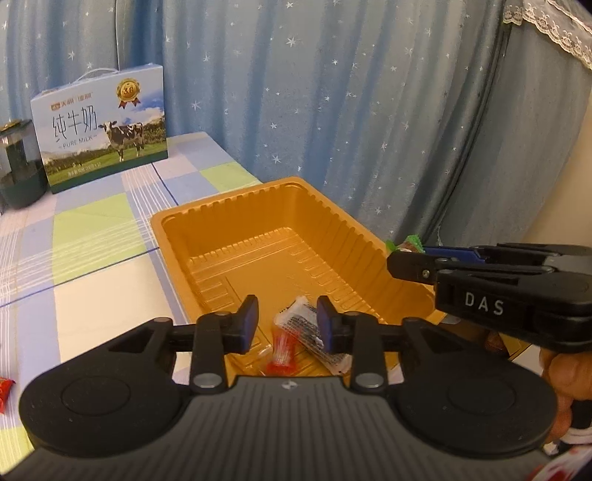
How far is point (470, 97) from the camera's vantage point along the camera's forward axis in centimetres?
83.2

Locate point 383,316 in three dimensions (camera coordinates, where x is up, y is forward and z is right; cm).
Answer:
(-9.6, 29.7, 11.0)

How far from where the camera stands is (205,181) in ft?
1.578

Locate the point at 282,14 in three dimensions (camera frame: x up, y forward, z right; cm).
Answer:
(58.6, 56.7, -1.6)

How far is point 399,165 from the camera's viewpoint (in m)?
0.969

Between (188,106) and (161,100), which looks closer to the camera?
(161,100)

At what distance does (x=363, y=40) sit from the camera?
2.283 feet

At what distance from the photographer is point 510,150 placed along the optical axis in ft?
2.289

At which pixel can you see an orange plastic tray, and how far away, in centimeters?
[207,237], 34.0 centimeters

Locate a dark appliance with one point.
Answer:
(19, 163)

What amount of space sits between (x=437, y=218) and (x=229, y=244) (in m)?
1.135

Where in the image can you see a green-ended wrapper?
(411, 242)

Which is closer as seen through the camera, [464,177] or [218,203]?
[218,203]

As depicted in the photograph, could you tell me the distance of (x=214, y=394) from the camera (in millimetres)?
56

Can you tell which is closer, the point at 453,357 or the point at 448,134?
the point at 453,357

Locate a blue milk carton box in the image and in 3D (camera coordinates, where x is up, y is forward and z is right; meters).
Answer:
(104, 126), at (0.207, 0.415, -0.355)

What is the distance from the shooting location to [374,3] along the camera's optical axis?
602mm

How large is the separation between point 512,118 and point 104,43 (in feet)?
3.988

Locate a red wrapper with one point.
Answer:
[6,389]

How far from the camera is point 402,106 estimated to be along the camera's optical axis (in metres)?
0.844

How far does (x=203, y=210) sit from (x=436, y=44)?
92.8 cm

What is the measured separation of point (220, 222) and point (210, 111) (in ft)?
1.654

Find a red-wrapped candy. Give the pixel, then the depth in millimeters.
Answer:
[283,350], 244 millimeters
